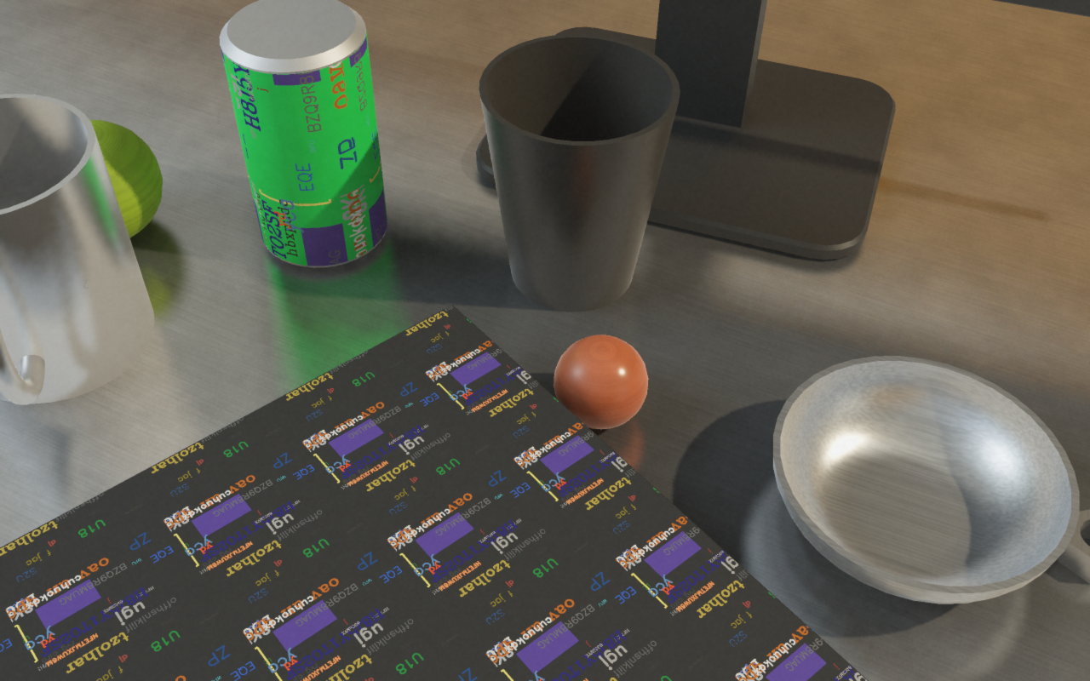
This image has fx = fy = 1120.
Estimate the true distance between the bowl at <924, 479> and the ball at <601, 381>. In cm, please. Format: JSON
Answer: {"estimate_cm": 14.5}
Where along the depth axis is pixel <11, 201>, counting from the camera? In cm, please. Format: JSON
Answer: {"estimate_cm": 53.0}
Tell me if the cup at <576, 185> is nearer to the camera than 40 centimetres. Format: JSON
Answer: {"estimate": false}
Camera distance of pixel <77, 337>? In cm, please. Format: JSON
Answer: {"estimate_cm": 49.3}
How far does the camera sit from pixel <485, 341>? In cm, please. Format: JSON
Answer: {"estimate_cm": 48.2}
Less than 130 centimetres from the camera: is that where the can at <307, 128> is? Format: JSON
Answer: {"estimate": true}
